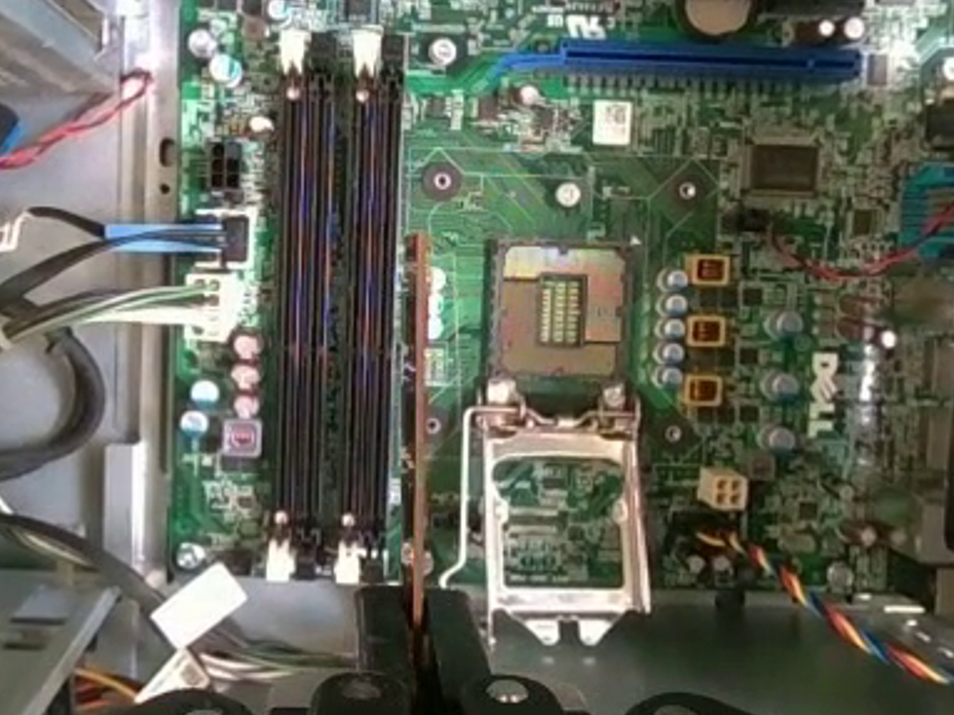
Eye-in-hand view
Set the gripper width for the square chip socket near (564,310): how wide is it?

0.041 m

How far is the square chip socket near (564,310) away from the green board near (591,83)?

0.069 m

Find the depth of the square chip socket near (564,310).

0.302 m

